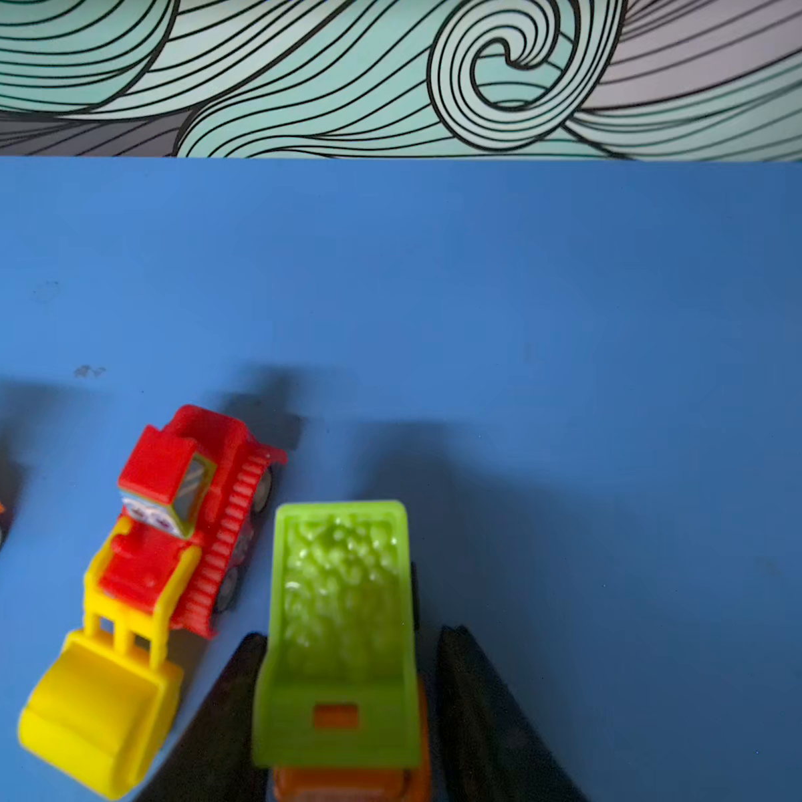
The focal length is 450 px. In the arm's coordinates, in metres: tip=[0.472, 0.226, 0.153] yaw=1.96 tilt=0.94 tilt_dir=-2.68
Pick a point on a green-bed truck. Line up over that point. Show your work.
Green-bed truck: pixel (340, 612)
Going straight down, the gripper lands at: (349, 652)
Offset right in the picture ≈ 0.000 m
Offset up in the picture ≈ 0.006 m
Picture right, in the arm's axes = (cos(yaw), sin(yaw)) = (cos(1.96), sin(1.96)) = (-0.379, 0.925)
Picture up, in the arm's axes = (-sin(yaw), cos(yaw)) = (-0.925, -0.379)
Move = offset right * picture right + offset up * picture up = 0.000 * (-0.379, 0.925) + 0.006 * (-0.925, -0.379) = (-0.006, -0.002) m
New position = tip + move = (0.472, 0.226) + (-0.006, -0.002) = (0.466, 0.224) m
Distance to move = sqrt((-0.006)^2 + (-0.002)^2) = 0.006 m
Already lined up (within 0.02 m)? 0.006 < 0.02, so yes
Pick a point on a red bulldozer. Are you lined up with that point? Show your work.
Red bulldozer: pixel (180, 512)
Going straight down, the gripper lands at: (349, 652)
Offset right in the picture ≈ -0.033 m
Offset up in the picture ≈ 0.023 m
Picture right, in the arm's axes = (cos(yaw), sin(yaw)) = (cos(1.96), sin(1.96)) = (-0.379, 0.925)
Picture up, in the arm's axes = (-sin(yaw), cos(yaw)) = (-0.925, -0.379)
Move = offset right * picture right + offset up * picture up = -0.033 * (-0.379, 0.925) + 0.023 * (-0.925, -0.379) = (-0.009, -0.039) m
New position = tip + move = (0.472, 0.226) + (-0.009, -0.039) = (0.463, 0.187) m
Distance to move = sqrt((-0.009)^2 + (-0.039)^2) = 0.040 m
Lined up (within 0.02 m)? 0.040 >= 0.02, so no
